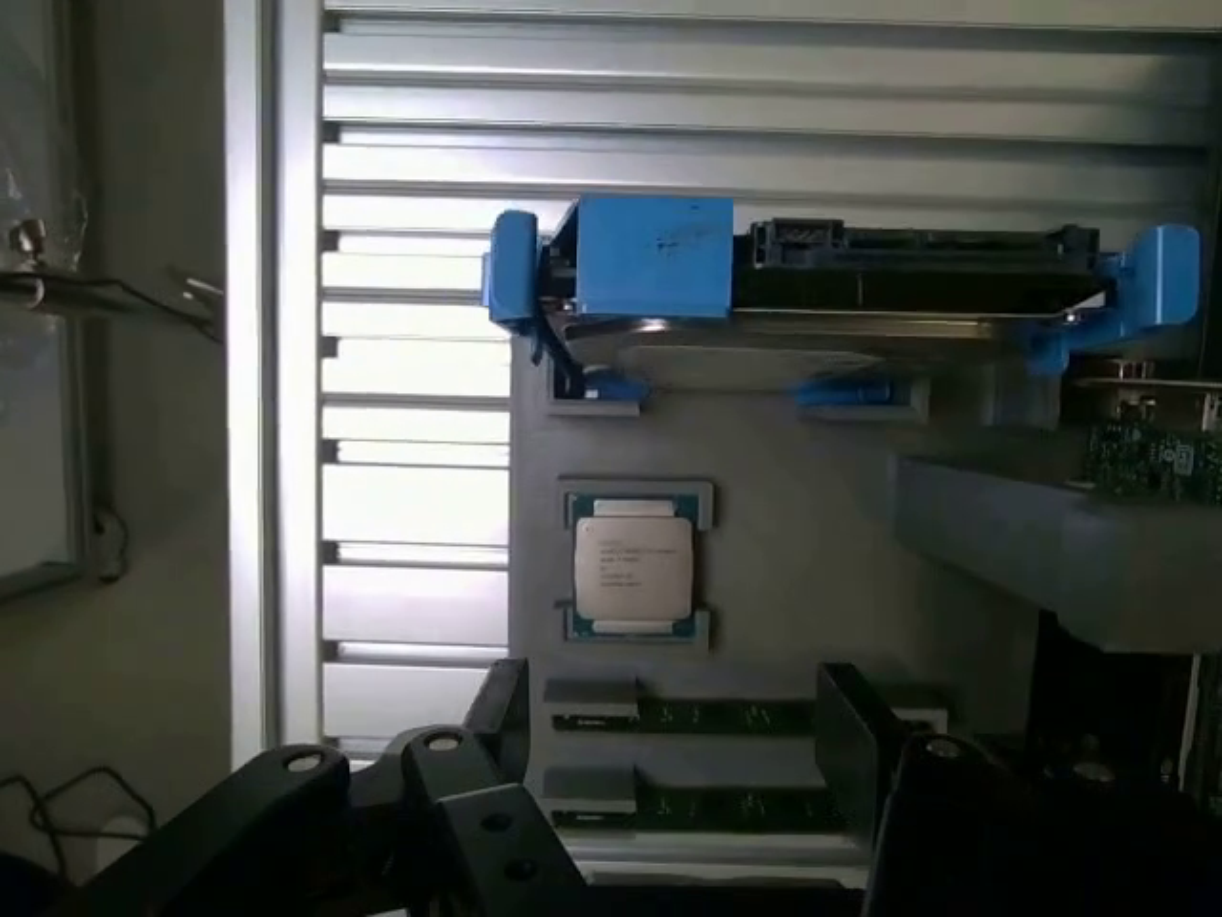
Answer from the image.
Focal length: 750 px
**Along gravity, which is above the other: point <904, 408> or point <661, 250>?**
Point <661, 250>

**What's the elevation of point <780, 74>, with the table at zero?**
Roughly 0 inches

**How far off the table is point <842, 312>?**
Roughly 6 inches

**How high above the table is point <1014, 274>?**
Roughly 6 inches

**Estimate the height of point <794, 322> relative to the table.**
Roughly 6 inches

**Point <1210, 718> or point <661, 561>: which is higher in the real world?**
Point <1210, 718>

